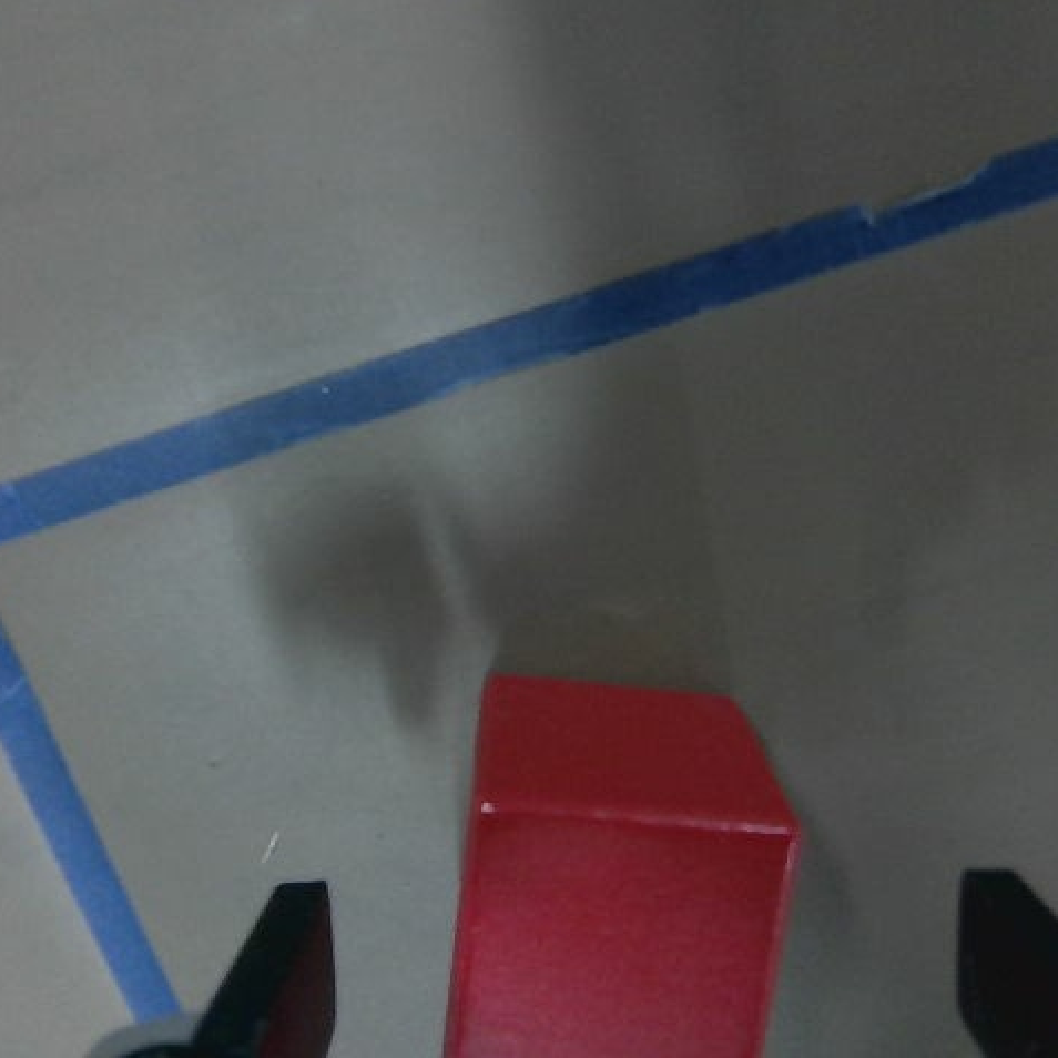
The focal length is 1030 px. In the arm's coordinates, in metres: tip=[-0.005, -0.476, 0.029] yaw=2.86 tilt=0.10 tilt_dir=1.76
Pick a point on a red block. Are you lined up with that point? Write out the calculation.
Red block: at (633, 830)
Going straight down, the gripper lands at: (638, 898)
Offset right in the image ≈ -0.001 m
Offset up in the image ≈ 0.015 m
Image right, in the arm's axes = (cos(yaw), sin(yaw)) = (cos(2.86), sin(2.86)) = (-0.961, 0.278)
Image up, in the arm's axes = (-sin(yaw), cos(yaw)) = (-0.278, -0.961)
Move = offset right × image right + offset up × image up = -0.001 × (-0.961, 0.278) + 0.015 × (-0.278, -0.961) = (-0.003, -0.015) m
New position = tip + move = (-0.005, -0.476) + (-0.003, -0.015) = (-0.008, -0.491) m
Distance to move = √((-0.003)² + (-0.015)²) = 0.015 m
Lined up (within 0.02 m)? 0.015 < 0.02, so yes
